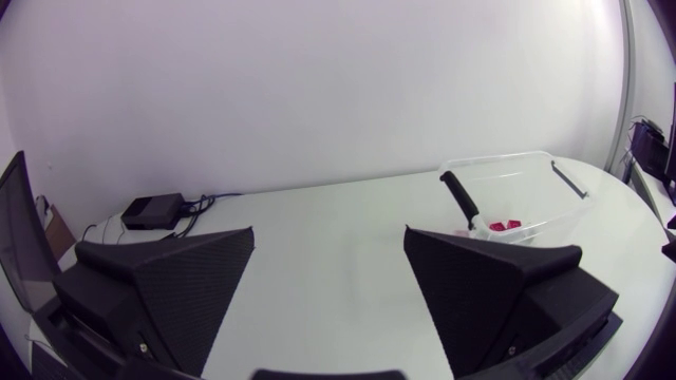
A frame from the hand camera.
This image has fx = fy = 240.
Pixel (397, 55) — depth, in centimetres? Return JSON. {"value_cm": 51.5}
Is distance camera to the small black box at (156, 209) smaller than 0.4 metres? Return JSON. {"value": false}
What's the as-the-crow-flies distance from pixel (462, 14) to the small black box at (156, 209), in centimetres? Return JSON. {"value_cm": 102.1}
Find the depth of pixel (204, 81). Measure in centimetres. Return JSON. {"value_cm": 52.7}
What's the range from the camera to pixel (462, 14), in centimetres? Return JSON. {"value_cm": 44.4}
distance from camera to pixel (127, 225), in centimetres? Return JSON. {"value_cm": 58.6}
